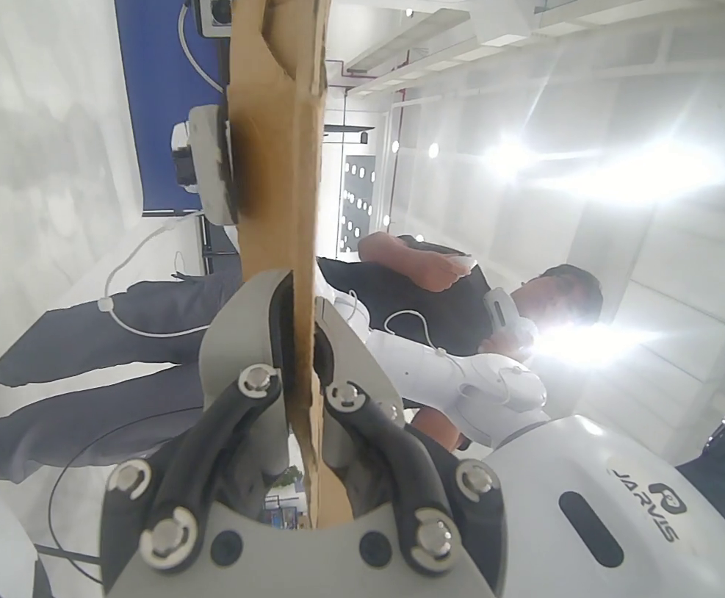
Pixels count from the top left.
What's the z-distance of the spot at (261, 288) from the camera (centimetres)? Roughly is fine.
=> Roughly 12 cm.
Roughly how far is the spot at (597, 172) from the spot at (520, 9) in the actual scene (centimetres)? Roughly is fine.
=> Roughly 221 cm.
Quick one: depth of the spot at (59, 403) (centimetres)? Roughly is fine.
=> Roughly 75 cm.
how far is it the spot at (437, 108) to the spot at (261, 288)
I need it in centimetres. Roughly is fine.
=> Roughly 696 cm.
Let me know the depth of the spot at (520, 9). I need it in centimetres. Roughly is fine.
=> Roughly 442 cm.
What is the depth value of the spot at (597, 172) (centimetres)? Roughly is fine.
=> Roughly 423 cm.
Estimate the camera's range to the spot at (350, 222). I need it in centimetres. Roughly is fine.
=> Roughly 729 cm.
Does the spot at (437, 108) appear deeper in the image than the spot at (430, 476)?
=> Yes.
